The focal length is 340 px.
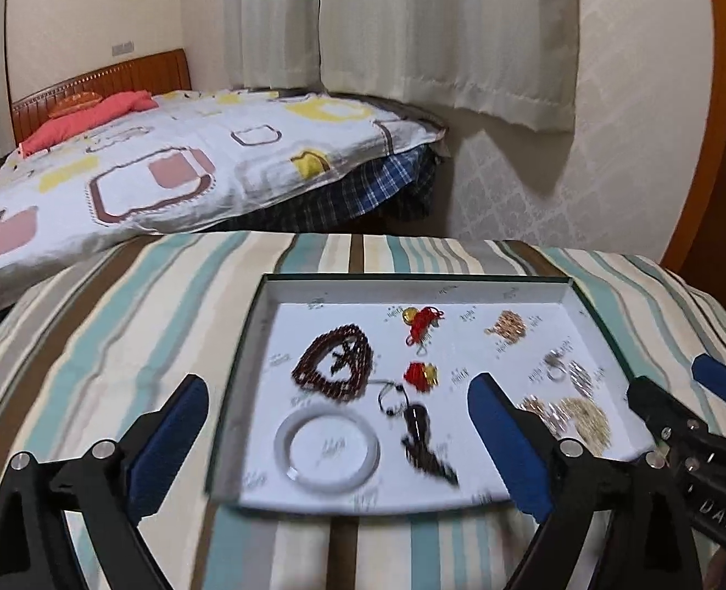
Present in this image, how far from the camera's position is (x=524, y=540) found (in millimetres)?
160

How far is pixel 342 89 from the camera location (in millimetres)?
996

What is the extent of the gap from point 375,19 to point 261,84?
65.3 cm

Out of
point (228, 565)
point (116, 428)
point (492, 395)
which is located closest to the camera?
point (492, 395)

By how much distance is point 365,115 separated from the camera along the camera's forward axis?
866mm

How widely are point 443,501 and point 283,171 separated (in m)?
0.643

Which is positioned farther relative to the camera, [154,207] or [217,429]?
[154,207]

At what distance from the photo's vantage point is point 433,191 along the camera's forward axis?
3.505 ft

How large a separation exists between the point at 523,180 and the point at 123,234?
0.938 meters

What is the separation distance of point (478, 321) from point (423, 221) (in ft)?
2.911

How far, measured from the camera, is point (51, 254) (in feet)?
1.189

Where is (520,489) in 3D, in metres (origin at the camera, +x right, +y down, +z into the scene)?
(0.042, 0.051, 0.071)

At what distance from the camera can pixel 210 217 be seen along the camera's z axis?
55.4 cm

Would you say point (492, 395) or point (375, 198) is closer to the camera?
point (492, 395)

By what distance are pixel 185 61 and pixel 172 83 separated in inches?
8.37

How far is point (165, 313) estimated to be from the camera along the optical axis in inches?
12.10

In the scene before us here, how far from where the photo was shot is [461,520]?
0.177 meters

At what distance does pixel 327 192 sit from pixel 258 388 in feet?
1.957

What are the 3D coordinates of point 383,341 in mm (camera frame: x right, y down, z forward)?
(18, 41, 297)

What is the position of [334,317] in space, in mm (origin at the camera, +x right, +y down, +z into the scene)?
(-27, 21, 318)

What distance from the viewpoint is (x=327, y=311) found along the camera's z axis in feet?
1.061

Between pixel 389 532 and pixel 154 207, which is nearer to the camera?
pixel 389 532

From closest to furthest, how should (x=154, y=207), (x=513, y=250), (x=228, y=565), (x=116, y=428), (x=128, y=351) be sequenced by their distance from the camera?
(x=228, y=565)
(x=116, y=428)
(x=128, y=351)
(x=513, y=250)
(x=154, y=207)
